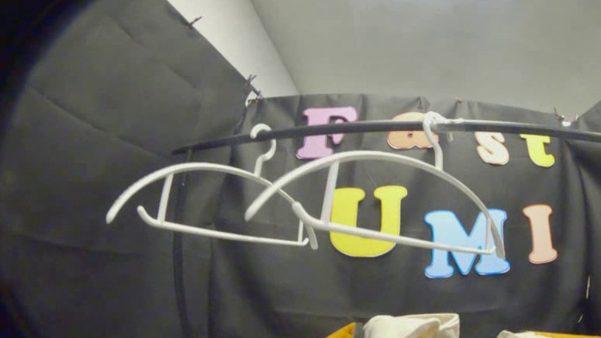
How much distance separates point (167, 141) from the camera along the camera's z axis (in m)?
0.892

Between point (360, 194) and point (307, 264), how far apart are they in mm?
383

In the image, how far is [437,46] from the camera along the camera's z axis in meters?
1.821

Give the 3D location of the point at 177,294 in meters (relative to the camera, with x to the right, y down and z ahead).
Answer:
(-0.281, 0.275, 0.415)

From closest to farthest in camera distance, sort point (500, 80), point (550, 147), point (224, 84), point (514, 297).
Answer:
point (514, 297)
point (550, 147)
point (224, 84)
point (500, 80)

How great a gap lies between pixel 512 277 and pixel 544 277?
0.144m

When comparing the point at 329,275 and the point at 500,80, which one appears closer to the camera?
the point at 329,275

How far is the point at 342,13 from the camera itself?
1.853 m

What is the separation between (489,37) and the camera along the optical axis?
1.454m

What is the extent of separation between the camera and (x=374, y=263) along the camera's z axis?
2.470 ft

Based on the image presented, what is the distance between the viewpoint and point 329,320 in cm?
69.3

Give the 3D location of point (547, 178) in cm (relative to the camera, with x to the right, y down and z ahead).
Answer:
(99.5, 0.7, 64.0)

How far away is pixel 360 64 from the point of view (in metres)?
2.371

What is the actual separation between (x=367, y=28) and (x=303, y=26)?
616 millimetres

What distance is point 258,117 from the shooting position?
4.637 feet

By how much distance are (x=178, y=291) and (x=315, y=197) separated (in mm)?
738

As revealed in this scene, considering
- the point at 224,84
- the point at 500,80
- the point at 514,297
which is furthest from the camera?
the point at 500,80

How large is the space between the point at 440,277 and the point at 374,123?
2.169 ft

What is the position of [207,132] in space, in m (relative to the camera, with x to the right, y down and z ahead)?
(-0.455, -0.201, 1.133)

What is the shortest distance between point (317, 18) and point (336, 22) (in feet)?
0.598

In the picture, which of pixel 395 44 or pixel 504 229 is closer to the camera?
pixel 504 229

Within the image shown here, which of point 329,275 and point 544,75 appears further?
point 544,75

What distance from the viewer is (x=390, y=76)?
7.799 ft
